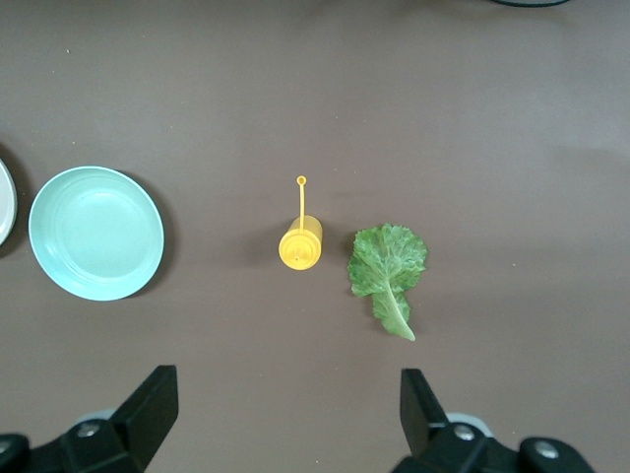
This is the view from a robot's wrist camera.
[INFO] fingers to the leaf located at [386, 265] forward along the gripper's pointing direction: 38.8 cm
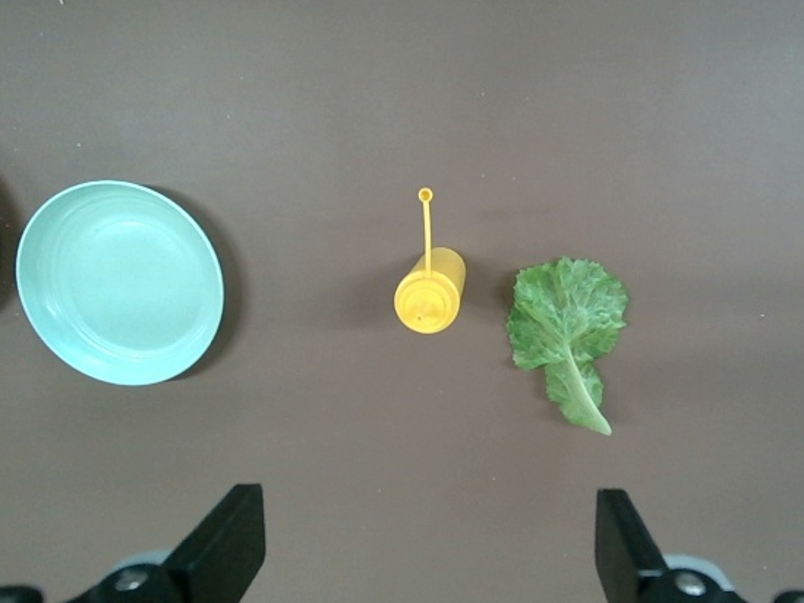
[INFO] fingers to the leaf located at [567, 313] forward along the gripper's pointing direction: 37.4 cm
